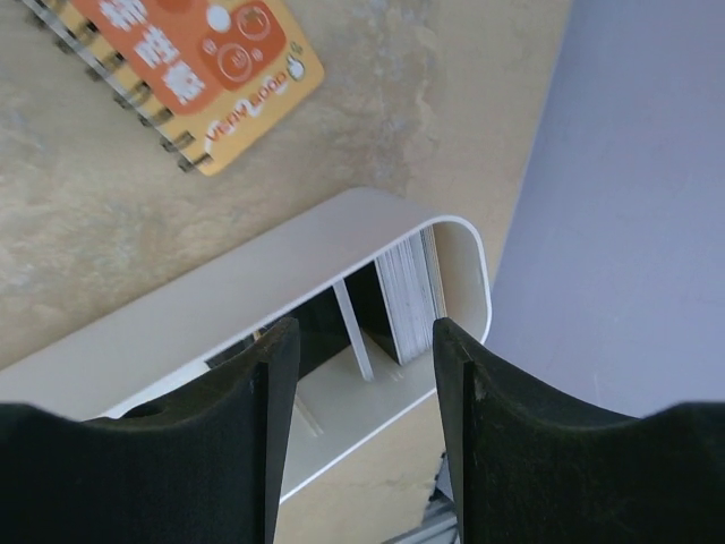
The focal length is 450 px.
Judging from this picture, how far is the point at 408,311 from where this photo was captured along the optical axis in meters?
0.248

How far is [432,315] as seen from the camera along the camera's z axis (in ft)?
0.849

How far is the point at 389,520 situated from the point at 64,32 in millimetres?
440

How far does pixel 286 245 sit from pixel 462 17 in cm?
17.4

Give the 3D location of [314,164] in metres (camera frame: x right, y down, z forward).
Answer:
(-0.031, -0.063, 0.248)

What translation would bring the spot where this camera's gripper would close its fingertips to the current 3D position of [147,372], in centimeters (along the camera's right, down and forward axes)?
(-8.4, 2.0, 1.9)

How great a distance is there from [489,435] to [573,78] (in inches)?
13.70

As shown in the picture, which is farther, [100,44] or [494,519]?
[100,44]

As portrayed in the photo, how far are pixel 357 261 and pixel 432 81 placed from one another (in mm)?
143

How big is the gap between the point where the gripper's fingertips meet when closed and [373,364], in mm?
111

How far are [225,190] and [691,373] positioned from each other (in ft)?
1.087

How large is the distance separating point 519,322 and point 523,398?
0.355 meters

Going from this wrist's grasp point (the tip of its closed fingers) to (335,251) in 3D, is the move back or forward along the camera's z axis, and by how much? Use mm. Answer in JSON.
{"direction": "forward", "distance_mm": 55}

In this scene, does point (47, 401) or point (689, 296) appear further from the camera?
point (689, 296)

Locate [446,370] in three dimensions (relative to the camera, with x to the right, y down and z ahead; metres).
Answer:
(0.021, 0.025, 0.120)

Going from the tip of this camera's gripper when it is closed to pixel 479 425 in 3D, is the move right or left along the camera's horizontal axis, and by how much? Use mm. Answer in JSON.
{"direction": "right", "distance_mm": 22}

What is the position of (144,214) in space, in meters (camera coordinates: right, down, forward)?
(-0.108, -0.030, 0.211)

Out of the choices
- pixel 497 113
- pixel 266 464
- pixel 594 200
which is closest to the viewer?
pixel 266 464

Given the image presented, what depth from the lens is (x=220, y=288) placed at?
20.8 centimetres

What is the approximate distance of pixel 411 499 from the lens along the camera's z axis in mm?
434

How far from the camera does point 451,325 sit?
0.133 m

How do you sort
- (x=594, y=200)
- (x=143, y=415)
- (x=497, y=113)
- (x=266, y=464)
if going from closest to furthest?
(x=143, y=415) < (x=266, y=464) < (x=497, y=113) < (x=594, y=200)

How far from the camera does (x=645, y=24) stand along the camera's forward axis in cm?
29.6

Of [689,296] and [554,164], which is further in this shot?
[554,164]

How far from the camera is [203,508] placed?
66mm

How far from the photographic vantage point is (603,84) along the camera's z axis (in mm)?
323

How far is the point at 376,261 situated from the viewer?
0.223 metres
